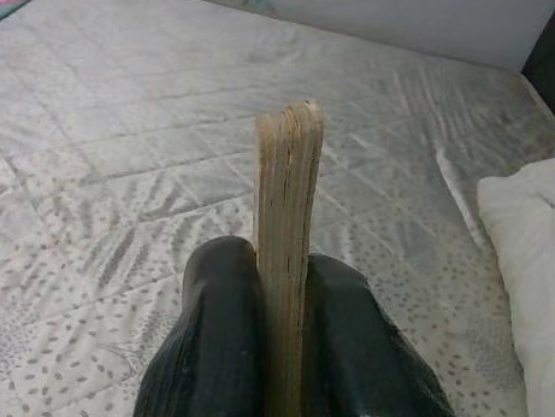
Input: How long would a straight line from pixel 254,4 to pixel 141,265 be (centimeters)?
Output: 99.3 centimeters.
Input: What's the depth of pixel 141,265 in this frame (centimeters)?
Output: 54.6 centimeters.
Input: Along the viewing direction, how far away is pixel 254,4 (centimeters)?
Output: 132.7 centimeters.
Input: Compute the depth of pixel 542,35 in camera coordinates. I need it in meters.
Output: 1.280 meters.
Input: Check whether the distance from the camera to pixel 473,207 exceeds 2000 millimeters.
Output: No.
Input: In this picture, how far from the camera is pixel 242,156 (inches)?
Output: 30.2 inches.
